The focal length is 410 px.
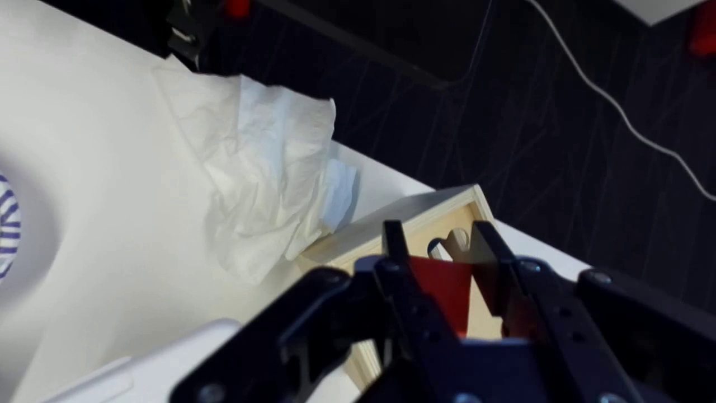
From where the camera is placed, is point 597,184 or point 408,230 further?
point 597,184

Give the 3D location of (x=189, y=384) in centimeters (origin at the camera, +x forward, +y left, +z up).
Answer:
(8.1, 3.4, -3.6)

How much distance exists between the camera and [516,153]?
4.567ft

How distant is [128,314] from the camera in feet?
1.218

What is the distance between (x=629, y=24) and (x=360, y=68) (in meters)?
1.147

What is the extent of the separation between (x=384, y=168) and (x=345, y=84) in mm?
821

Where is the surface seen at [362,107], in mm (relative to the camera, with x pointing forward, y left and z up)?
(1226, -5, 286)

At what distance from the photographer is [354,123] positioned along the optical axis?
1.214 meters

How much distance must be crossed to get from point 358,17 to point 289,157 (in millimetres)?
159

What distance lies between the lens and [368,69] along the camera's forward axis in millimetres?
1237

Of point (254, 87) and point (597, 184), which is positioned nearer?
point (254, 87)

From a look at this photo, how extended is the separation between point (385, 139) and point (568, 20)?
34.41 inches

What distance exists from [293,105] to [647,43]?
70.22 inches

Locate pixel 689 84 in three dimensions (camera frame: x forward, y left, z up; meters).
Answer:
(1.695, -1.356, 0.487)

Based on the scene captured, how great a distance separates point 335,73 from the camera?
1203 mm

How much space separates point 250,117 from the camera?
1.273 ft

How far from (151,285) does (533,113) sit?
1.368 meters

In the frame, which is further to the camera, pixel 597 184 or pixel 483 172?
pixel 597 184

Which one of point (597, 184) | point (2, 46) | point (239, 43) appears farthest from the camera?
point (597, 184)

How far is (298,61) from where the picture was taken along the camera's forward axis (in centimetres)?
117.1

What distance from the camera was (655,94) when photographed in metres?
1.632

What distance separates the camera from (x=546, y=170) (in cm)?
143.3

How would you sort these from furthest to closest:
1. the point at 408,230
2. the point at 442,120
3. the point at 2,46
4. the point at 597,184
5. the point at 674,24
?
the point at 674,24, the point at 597,184, the point at 442,120, the point at 2,46, the point at 408,230
